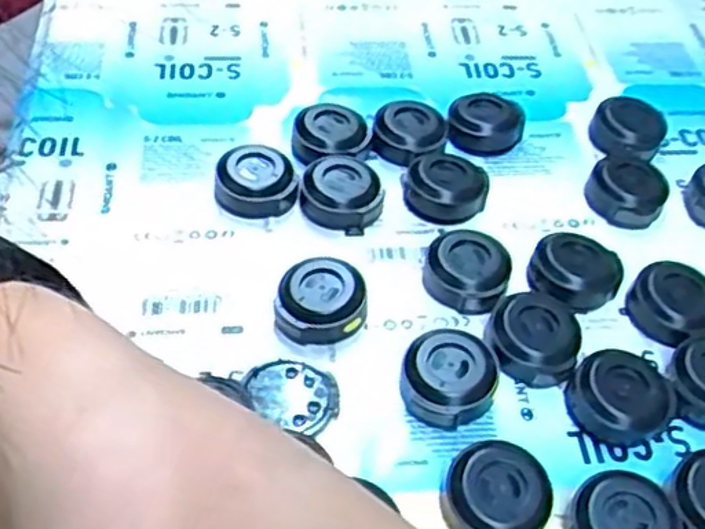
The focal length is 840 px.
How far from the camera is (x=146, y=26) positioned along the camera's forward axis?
0.392 m

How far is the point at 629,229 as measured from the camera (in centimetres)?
32.5

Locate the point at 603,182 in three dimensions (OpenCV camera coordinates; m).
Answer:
(0.097, -0.032, 0.325)

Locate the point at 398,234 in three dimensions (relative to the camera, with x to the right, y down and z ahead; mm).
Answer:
(17, -11, 313)

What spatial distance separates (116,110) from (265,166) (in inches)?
3.13

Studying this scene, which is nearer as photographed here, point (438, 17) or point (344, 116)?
point (344, 116)

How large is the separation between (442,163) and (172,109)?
0.116m

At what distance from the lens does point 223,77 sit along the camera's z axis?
1.220 feet

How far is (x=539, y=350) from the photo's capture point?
0.266 meters

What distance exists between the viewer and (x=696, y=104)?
1.249 feet

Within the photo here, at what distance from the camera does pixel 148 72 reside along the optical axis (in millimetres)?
372

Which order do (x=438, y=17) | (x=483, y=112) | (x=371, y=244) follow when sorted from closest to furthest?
(x=371, y=244) < (x=483, y=112) < (x=438, y=17)

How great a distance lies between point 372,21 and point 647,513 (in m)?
0.268

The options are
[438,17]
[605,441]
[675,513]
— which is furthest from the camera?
[438,17]

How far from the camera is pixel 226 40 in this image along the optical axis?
39.0 cm

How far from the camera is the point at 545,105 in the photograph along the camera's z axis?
1.224ft

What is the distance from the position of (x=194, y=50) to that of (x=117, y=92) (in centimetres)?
4.3

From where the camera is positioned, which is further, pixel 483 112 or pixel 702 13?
pixel 702 13

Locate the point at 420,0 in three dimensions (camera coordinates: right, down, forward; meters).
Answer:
(0.034, -0.132, 0.421)

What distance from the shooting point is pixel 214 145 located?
33.8 centimetres

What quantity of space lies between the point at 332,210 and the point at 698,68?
0.209 metres

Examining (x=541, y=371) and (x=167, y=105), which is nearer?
(x=541, y=371)

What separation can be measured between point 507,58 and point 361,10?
7.6 cm
